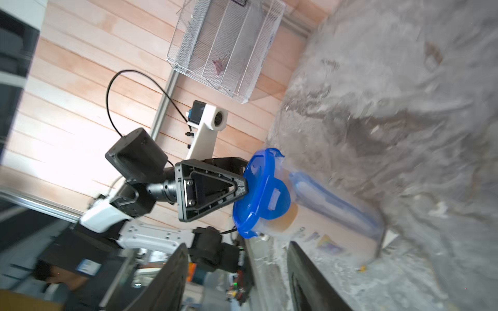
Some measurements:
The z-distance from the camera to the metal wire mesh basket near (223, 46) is 635 millimetres.
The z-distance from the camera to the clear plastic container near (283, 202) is 156 millimetres.
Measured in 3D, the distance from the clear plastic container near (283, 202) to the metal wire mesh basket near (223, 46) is 635 millimetres.
